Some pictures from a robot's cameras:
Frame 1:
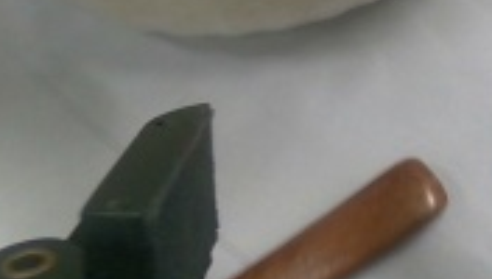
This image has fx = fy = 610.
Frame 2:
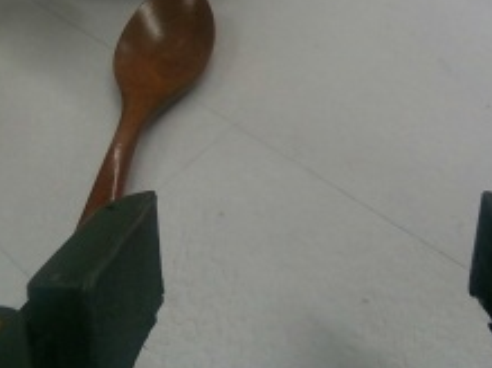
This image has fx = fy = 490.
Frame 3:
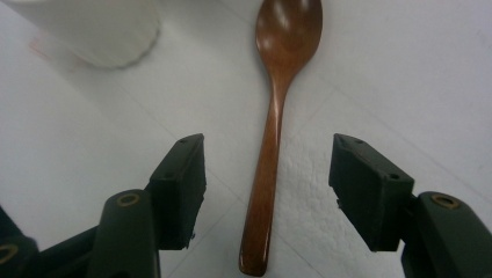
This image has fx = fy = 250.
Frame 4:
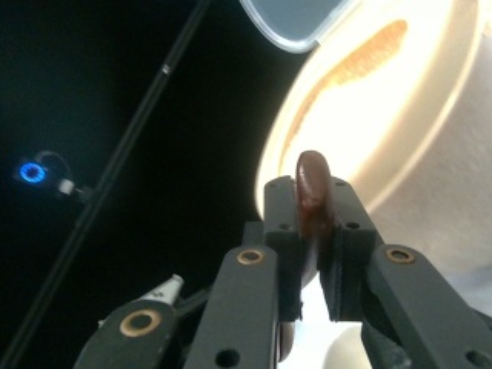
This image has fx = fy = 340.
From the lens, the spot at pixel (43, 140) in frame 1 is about 173 millimetres away.
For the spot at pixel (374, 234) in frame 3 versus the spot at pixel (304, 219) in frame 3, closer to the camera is the spot at pixel (374, 234) in frame 3.
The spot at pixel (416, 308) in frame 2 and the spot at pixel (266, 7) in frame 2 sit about 164 millimetres from each other.
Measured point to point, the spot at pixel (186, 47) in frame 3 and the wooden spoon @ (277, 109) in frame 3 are 78 millimetres apart.
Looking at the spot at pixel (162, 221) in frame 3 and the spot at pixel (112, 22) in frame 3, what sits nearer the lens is the spot at pixel (162, 221) in frame 3.
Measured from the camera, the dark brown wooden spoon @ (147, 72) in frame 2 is 202 millimetres away.
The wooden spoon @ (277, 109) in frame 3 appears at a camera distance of 153 millimetres.
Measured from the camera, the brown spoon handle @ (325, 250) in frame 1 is 136 millimetres away.
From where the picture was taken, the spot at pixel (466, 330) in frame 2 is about 141 millimetres away.
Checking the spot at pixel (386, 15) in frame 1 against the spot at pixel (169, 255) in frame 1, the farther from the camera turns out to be the spot at pixel (386, 15) in frame 1.
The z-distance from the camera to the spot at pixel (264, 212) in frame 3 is 144 millimetres.
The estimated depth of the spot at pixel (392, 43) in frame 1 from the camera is 164 millimetres.
